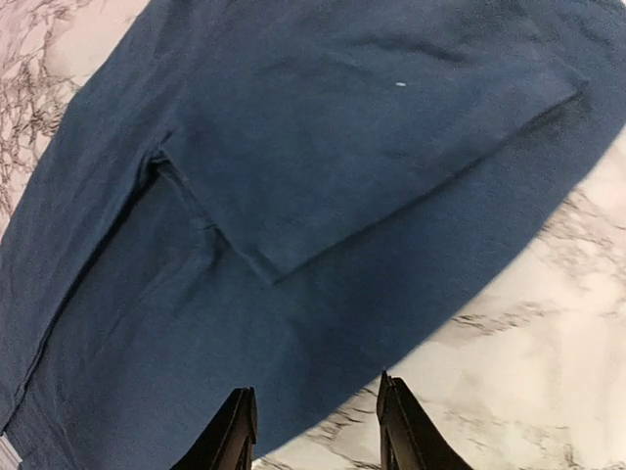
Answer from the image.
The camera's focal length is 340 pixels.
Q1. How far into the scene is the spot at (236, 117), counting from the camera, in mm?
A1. 164 millimetres.

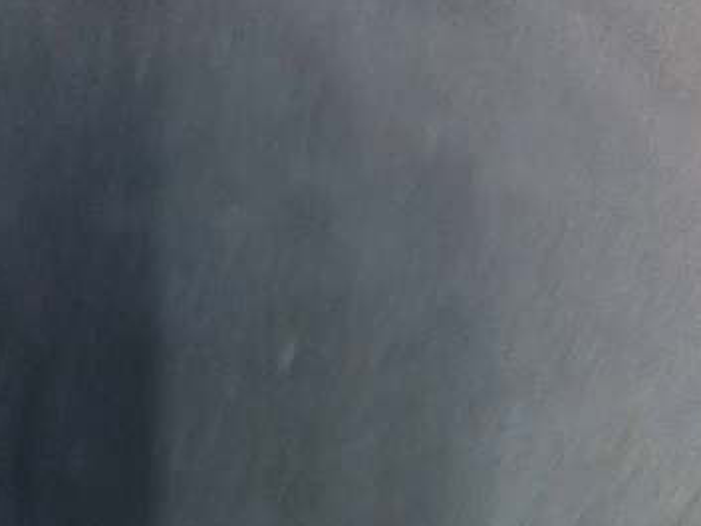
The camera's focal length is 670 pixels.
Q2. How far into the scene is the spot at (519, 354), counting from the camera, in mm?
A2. 109 millimetres.

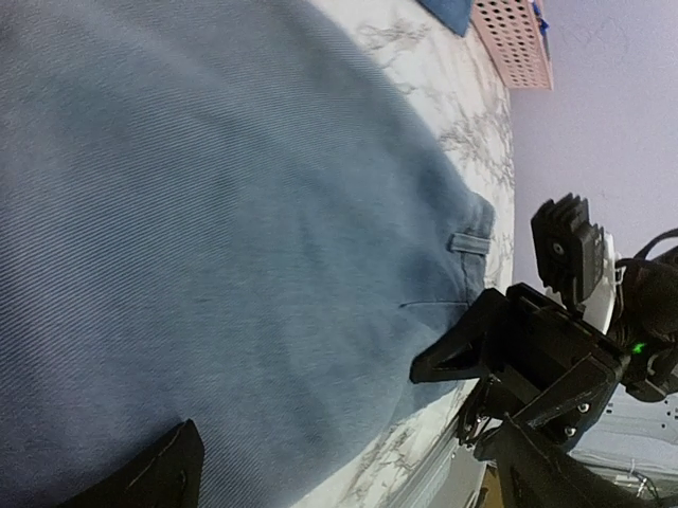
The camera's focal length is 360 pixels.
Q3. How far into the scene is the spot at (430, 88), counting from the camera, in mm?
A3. 273 millimetres.

